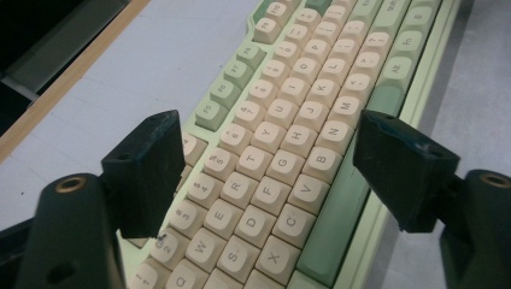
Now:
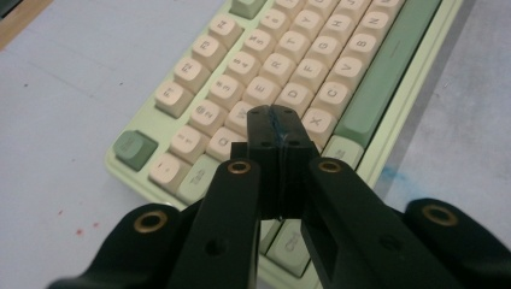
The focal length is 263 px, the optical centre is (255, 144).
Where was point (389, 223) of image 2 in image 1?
on the gripper
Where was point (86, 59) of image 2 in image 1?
[76, 163]
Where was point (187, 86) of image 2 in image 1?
hidden
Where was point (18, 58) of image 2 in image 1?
[20, 163]
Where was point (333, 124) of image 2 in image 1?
[293, 258]
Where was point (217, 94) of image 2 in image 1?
[176, 224]
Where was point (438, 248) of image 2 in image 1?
on the gripper
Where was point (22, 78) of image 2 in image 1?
[20, 185]
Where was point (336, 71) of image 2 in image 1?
[296, 194]
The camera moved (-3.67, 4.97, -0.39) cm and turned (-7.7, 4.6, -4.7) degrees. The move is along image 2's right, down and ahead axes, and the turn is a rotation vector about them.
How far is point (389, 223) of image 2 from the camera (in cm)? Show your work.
Same point in image 1: it moves with the camera, so can't triangulate
Estimated depth ≈ 5.7 cm
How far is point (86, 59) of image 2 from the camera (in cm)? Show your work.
Same point in image 1: (76, 163)
Lens distortion: small
With the camera's turn undone = (76, 163) rotated by (7.7, -4.6, 4.7) degrees = (43, 111)
Disparity in y = 111 − 59 = 52 px
Pixels from centre = 111 − 144 = -33 px
Depth = (focal length × move down − pixels from centre × move ahead) ÷ disparity = (263 × 4.97 − (-33) × (-0.39)) ÷ 52 = (1307.11 − 12.87) ÷ 52 = 1294.24 ÷ 52 = 24.9 cm
